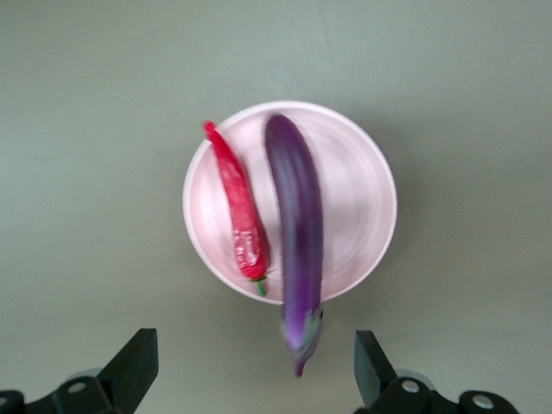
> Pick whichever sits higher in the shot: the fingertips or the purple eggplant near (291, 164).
The purple eggplant near (291, 164) is higher in the shot.
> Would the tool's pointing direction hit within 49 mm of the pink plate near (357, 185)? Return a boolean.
false
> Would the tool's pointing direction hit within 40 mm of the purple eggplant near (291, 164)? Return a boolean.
false
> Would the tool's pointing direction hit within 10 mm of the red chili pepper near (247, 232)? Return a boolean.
false
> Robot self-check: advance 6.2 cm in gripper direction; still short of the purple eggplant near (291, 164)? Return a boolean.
true
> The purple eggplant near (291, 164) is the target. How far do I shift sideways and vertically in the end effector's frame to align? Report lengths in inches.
It's 0.8 in right and 3.5 in up in the gripper's frame.
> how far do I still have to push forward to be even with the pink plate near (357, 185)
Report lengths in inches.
6.1 in forward.
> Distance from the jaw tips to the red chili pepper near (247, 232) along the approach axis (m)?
About 0.153 m, forward only.
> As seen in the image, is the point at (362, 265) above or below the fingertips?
The point at (362, 265) appears above the fingertips in the image.
